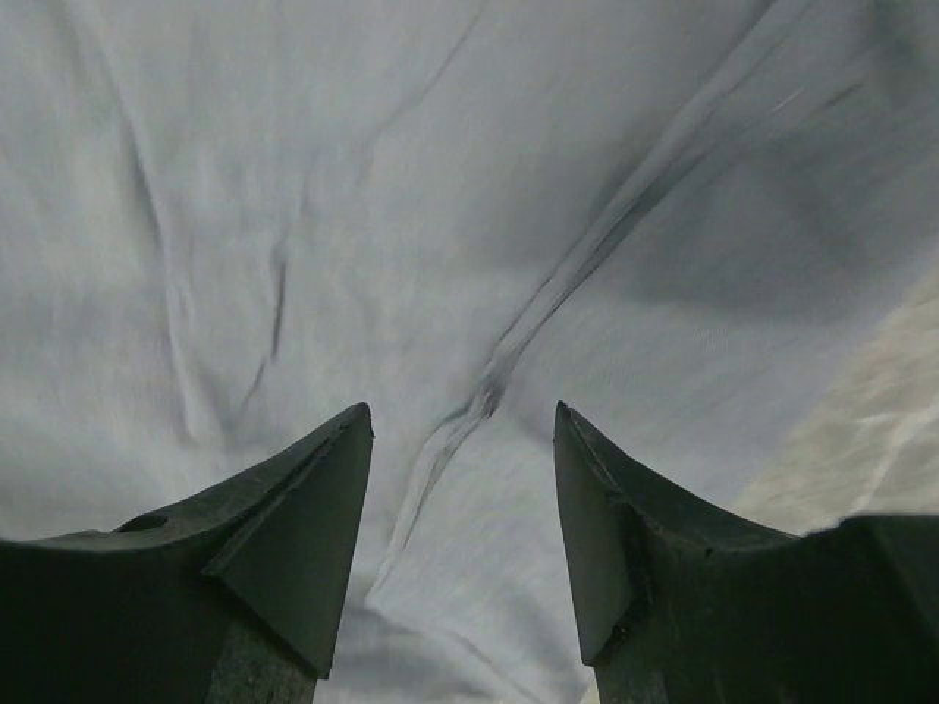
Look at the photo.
### How far ahead of the fingertips is the grey cloth near 461,216, measured along the gripper's pointing direction? Give it in millimeters. Leave out the unit.
72

